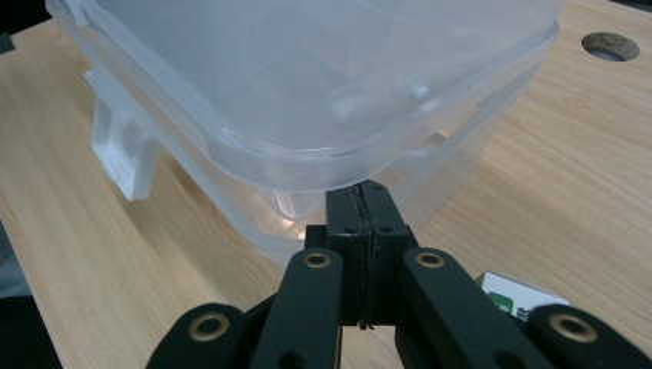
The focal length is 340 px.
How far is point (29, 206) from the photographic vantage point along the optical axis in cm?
26.9

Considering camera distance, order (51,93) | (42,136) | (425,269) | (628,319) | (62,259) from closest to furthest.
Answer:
(425,269) → (628,319) → (62,259) → (42,136) → (51,93)

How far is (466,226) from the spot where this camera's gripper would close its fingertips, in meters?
0.151

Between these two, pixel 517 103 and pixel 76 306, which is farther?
pixel 517 103

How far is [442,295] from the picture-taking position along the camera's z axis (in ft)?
0.197

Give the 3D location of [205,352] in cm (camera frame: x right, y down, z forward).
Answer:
(-1.8, 2.6, 5.0)

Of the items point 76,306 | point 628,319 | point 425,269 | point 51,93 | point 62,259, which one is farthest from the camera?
point 51,93

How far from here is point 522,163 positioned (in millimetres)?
259

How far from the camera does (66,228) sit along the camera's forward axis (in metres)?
0.254

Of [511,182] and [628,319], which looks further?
[511,182]

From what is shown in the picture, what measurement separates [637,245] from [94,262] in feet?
1.207

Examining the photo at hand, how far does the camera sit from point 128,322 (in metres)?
0.210

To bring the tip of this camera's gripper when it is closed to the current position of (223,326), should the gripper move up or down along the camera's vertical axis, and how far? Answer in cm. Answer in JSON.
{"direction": "down", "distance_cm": 1.7}

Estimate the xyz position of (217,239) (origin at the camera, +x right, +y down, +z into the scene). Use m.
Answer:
(-0.077, 0.040, 0.240)

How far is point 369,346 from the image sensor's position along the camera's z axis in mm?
193

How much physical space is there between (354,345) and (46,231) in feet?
0.804

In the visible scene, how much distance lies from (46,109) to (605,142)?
517mm

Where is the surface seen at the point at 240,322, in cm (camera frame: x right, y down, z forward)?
(-1.4, 2.3, 5.6)

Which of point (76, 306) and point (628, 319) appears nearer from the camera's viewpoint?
point (628, 319)

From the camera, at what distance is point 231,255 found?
0.232 m

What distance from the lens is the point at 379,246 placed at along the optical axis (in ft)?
0.254

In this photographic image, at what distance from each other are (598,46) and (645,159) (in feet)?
0.495

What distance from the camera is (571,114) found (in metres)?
0.285

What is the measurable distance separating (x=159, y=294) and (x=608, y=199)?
318mm

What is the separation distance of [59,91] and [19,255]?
0.200 m

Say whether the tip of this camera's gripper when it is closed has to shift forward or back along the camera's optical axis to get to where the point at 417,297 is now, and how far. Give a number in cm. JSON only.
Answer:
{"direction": "back", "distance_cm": 4.7}

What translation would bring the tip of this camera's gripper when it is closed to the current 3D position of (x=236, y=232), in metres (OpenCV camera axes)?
(-0.073, 0.029, 0.130)
